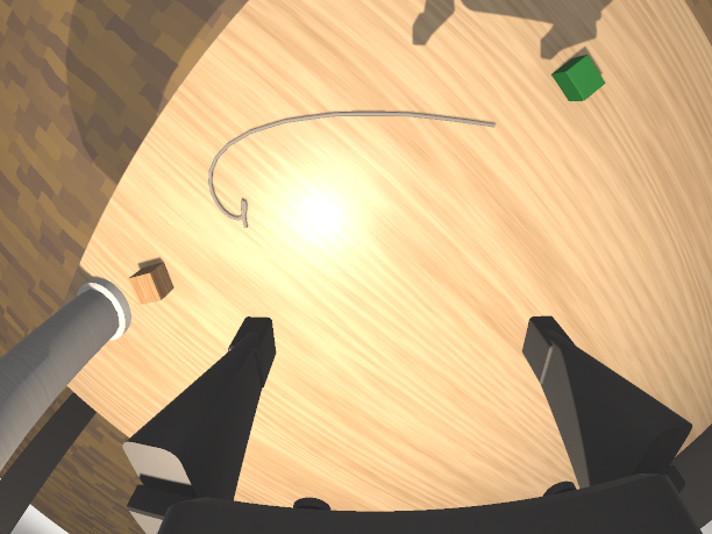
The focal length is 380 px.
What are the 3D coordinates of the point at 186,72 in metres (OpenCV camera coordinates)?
(-0.532, -0.607, 1.009)

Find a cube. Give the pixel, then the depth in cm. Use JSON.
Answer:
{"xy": [578, 78], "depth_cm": 30.2}

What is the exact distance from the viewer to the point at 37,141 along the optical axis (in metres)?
1.082

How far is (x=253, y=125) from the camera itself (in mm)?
369

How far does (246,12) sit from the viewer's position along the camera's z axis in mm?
323

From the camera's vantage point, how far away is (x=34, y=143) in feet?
3.561

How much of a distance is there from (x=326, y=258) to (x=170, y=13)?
3.619 feet

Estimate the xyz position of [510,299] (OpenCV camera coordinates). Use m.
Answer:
(0.185, 0.039, 0.432)

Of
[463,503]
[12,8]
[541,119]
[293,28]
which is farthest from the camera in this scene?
[12,8]

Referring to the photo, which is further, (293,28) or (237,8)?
(237,8)

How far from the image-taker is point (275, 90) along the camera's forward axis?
355mm

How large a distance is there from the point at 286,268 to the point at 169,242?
0.489 ft

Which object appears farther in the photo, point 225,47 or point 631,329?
point 631,329

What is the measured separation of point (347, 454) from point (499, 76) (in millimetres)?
547

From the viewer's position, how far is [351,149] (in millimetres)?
376

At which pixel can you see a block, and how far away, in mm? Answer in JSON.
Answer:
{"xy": [151, 283], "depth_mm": 401}

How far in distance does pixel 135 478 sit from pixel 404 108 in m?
2.451

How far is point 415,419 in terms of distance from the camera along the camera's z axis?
0.506 metres

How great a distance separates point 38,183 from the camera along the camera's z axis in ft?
3.759
